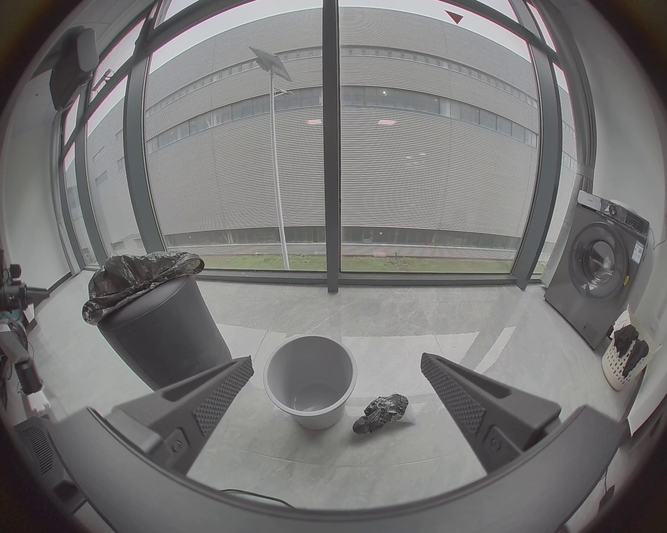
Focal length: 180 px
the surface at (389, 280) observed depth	0.690 m
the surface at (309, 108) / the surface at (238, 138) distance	0.278 m
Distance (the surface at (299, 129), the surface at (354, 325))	0.660 m
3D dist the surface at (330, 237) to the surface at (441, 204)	0.429 m
